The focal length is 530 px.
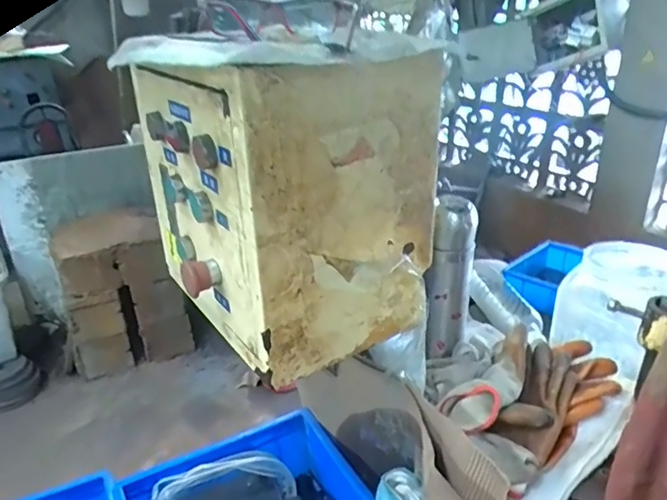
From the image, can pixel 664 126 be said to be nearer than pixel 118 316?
No

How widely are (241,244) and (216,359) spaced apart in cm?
186.9

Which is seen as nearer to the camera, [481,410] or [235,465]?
[481,410]

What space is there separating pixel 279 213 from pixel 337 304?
12.2cm

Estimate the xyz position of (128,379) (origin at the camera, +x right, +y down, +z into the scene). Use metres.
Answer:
(-0.807, 0.509, 2.094)

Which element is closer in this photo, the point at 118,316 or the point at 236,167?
the point at 236,167

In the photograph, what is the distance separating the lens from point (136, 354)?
7.220ft

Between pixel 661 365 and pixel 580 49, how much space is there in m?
2.462

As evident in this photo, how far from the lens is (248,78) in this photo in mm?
387

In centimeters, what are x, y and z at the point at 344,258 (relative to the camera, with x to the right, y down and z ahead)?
(1.1, 0.8, 49.4)

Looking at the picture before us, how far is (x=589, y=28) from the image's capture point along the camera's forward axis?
245.4 centimetres

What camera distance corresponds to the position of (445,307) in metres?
0.671

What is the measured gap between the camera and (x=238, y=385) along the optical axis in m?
2.076

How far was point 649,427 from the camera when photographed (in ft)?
1.544

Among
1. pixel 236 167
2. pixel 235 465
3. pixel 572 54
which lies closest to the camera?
pixel 236 167

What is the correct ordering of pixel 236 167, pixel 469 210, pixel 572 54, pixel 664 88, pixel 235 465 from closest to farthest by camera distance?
1. pixel 236 167
2. pixel 469 210
3. pixel 235 465
4. pixel 664 88
5. pixel 572 54

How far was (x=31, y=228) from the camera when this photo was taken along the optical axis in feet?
8.190

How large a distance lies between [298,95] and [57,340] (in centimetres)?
225.8

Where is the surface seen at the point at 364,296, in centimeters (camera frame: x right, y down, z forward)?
(3.0, 4.6, 52.3)

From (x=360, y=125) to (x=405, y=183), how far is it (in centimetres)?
8.2

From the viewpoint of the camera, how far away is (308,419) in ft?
2.732

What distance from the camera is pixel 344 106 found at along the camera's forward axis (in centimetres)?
44.1

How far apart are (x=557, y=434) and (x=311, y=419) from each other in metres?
0.384
